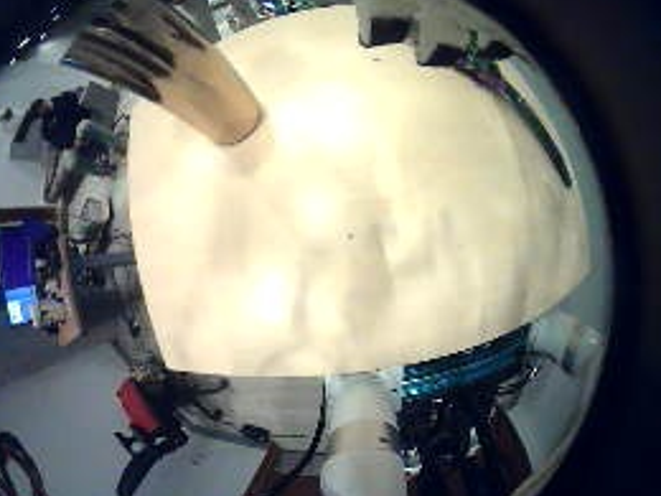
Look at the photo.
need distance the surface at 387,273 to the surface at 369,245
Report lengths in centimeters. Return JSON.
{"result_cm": 4.7}
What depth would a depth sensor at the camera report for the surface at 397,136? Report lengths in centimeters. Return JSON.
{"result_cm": 28.0}
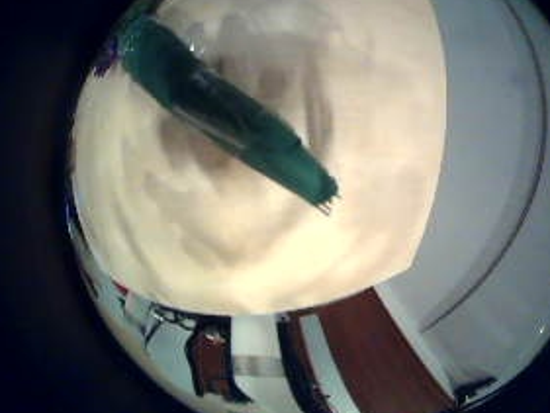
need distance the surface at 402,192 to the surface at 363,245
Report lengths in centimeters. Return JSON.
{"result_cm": 8.6}
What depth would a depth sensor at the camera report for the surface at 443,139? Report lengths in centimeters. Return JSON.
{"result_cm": 8.7}
